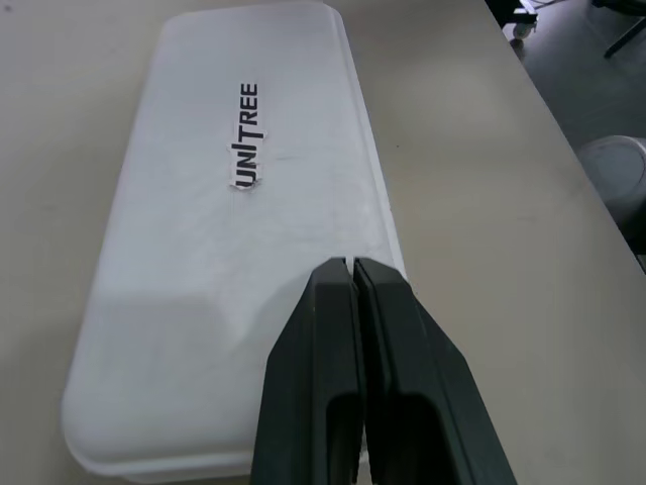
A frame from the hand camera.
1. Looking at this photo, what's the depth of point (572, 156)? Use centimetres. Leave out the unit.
18
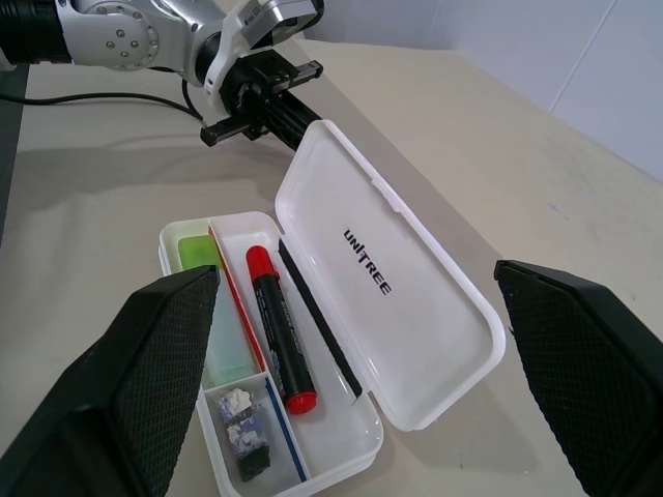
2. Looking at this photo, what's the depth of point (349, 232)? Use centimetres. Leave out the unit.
27
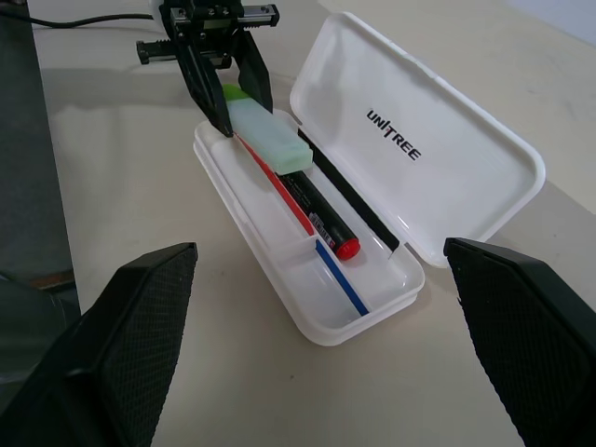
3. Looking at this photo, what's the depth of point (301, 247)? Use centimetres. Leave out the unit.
24
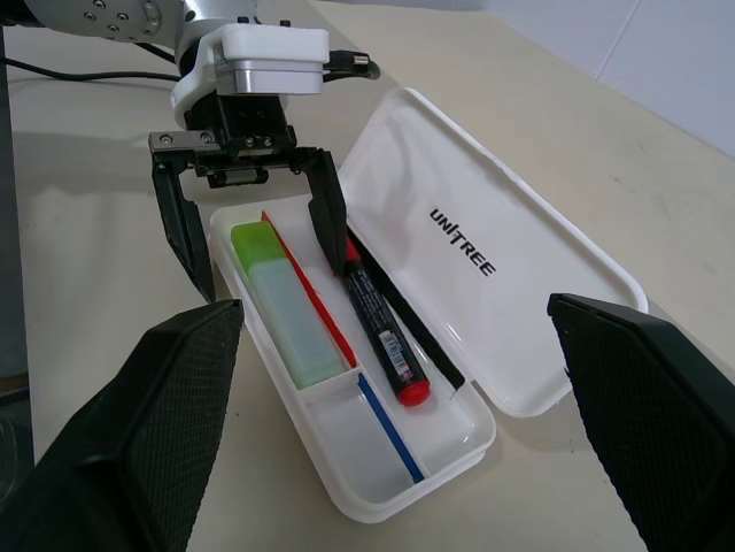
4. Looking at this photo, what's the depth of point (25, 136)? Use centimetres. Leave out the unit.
31
